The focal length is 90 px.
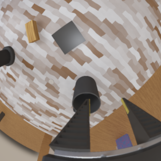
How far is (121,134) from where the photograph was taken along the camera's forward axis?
175.6cm

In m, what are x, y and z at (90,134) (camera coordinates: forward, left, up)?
(1.711, -0.203, -1.213)

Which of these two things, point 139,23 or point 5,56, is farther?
point 5,56

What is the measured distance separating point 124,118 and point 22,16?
193.6 cm

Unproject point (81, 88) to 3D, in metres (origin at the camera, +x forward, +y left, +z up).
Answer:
(0.245, -0.004, -0.023)

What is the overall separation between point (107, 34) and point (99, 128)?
5.849 ft

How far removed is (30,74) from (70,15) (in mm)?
277

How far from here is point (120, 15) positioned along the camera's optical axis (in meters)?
0.224

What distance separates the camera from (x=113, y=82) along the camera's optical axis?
0.335 metres

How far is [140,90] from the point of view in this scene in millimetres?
1187

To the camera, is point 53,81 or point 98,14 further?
point 53,81

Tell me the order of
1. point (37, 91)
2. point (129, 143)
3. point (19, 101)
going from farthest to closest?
point (129, 143)
point (19, 101)
point (37, 91)

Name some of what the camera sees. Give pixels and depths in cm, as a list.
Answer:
- tile (68, 37): 26.4 cm
- coin (51, 81): 34.2 cm
- block (32, 31): 23.8 cm
- mug (84, 87): 24.6 cm

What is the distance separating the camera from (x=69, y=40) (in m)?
0.268

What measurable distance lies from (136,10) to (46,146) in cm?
228.8

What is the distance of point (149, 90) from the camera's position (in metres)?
1.186

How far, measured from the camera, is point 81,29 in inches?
10.18

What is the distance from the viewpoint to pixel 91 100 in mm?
309
